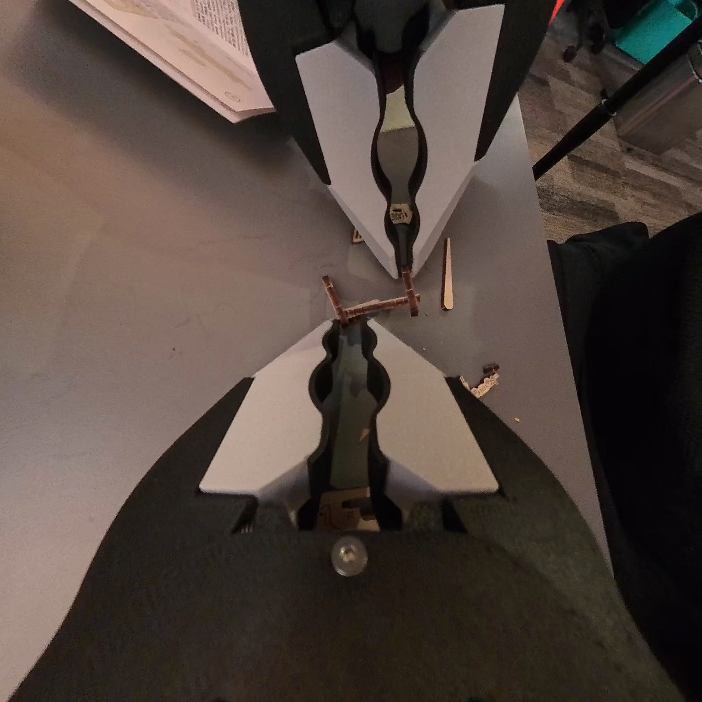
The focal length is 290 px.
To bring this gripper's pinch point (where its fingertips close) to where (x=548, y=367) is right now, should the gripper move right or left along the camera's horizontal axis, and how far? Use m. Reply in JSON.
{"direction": "right", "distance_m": 0.138}

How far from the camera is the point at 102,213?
140 millimetres

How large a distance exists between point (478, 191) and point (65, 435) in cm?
28.5

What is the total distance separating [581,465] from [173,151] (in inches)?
12.15

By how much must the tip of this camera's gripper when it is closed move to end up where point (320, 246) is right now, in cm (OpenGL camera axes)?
(-1.8, 4.6, -2.1)

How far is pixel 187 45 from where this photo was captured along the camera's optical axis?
0.144 m

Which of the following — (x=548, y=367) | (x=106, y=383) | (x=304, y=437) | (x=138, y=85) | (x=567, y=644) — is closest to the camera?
(x=567, y=644)

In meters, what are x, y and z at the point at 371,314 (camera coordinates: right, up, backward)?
(0.012, 0.021, -0.169)

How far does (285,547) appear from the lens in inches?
1.97

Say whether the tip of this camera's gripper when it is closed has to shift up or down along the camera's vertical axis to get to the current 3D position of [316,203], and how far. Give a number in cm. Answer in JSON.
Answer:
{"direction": "up", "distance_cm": 7.4}

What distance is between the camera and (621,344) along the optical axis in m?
0.231

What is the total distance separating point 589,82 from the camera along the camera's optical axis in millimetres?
1828

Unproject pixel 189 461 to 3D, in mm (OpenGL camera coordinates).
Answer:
(-38, -26, -69)

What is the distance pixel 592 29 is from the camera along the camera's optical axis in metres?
1.943

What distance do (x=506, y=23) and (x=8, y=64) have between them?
222 mm

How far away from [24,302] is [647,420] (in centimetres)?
34.9

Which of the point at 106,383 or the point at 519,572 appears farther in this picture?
the point at 106,383

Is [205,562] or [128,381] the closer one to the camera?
[205,562]

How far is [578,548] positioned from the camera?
0.054m

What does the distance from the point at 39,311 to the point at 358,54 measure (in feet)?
0.518

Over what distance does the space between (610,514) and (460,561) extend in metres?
0.253

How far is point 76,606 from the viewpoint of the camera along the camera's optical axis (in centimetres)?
4.8

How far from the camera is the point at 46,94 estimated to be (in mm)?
145

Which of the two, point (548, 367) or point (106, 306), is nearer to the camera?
point (106, 306)

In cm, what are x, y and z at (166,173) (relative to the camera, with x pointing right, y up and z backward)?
(-9.6, 9.3, -15.4)

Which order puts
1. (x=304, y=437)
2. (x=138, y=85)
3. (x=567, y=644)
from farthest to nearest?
1. (x=138, y=85)
2. (x=304, y=437)
3. (x=567, y=644)

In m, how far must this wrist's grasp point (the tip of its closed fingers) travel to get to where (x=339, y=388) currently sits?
0.036
